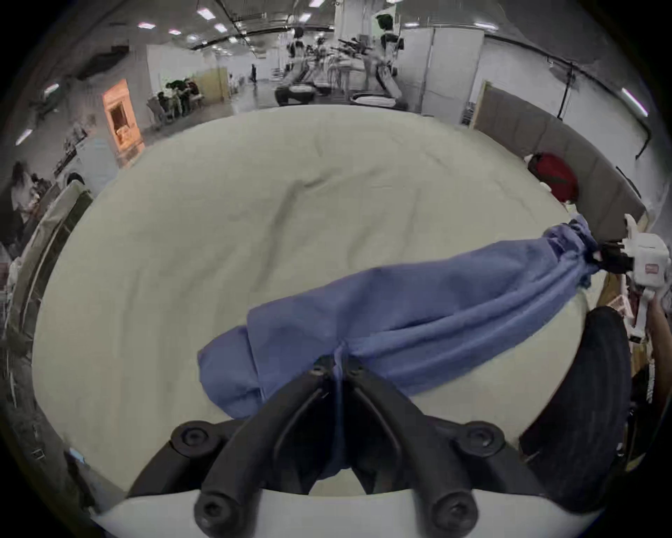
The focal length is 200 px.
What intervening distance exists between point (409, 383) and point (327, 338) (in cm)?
6.8

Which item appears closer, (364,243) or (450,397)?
(450,397)

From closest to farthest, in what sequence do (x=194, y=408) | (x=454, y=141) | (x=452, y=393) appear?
(x=194, y=408)
(x=452, y=393)
(x=454, y=141)

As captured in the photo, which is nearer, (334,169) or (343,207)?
(343,207)

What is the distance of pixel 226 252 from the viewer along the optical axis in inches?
7.30

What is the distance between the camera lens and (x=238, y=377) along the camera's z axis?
0.341 ft

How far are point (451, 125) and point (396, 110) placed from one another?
5.291 feet

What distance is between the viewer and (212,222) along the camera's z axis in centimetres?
21.1

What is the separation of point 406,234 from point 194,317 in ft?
0.763

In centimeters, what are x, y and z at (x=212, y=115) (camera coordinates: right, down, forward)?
(-272.1, -338.7, 291.6)

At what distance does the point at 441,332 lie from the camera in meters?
0.130

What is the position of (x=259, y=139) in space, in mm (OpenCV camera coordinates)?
(-184, -312, 387)

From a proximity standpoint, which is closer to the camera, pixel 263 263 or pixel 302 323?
pixel 302 323

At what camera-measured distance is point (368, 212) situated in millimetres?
231

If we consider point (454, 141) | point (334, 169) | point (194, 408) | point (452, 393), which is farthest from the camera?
point (454, 141)

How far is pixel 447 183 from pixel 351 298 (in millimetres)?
316

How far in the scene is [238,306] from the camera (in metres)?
0.154

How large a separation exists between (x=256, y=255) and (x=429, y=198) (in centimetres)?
25.1

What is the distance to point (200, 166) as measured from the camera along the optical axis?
31.4 cm

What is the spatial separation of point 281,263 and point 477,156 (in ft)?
2.240

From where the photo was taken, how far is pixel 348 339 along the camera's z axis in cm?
12.2

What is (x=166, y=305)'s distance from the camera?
146 millimetres

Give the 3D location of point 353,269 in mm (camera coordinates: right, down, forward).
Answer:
(16, -1, 180)
